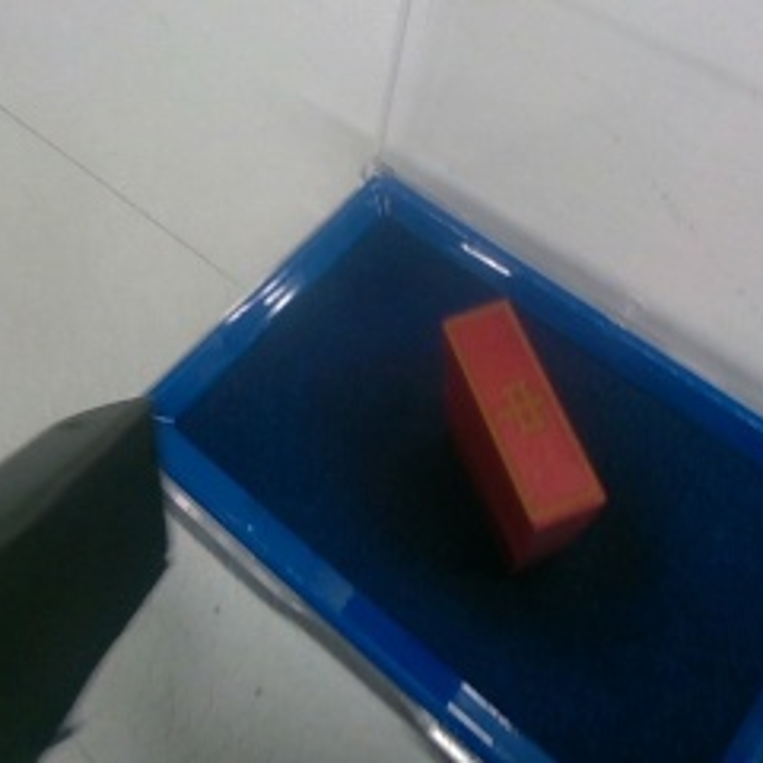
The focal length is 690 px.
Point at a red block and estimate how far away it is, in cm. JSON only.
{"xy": [522, 453], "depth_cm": 9.3}
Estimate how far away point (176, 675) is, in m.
0.135
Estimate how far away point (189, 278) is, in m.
0.172
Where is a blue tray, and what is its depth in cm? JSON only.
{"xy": [646, 653], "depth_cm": 12.0}
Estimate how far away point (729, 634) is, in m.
0.121
